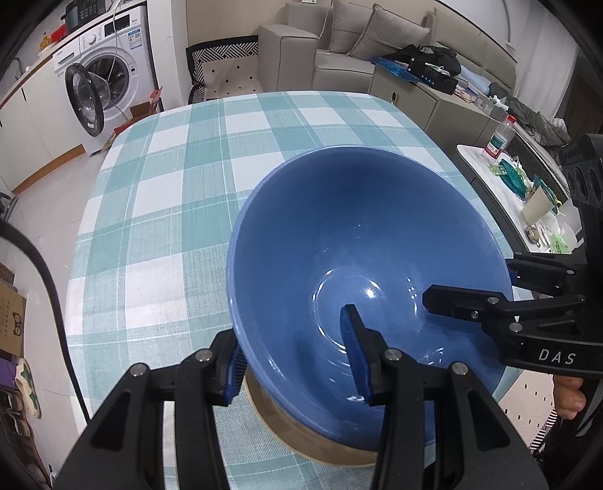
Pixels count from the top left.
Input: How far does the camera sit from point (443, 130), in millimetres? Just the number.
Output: 647
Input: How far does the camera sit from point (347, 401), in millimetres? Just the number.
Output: 107
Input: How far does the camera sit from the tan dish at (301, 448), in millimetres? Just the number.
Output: 119
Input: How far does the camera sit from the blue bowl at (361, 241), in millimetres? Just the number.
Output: 177
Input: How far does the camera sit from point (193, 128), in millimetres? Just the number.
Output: 356
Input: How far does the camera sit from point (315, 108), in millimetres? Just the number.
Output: 423
